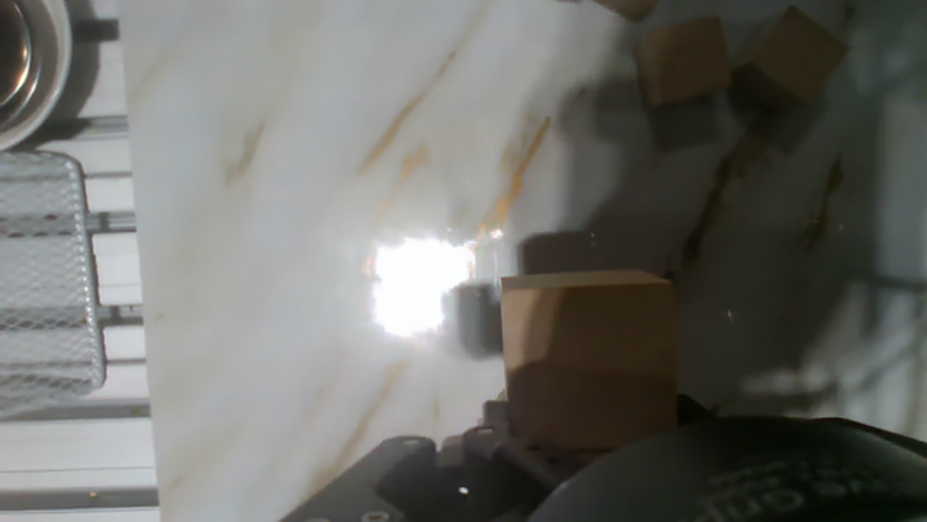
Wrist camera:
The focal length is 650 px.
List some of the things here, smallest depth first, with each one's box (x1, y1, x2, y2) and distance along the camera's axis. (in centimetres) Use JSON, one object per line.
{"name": "round metal bowl", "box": [0, 0, 72, 149], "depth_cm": 29.1}
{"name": "metal wire basket", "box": [0, 154, 104, 416], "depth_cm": 31.7}

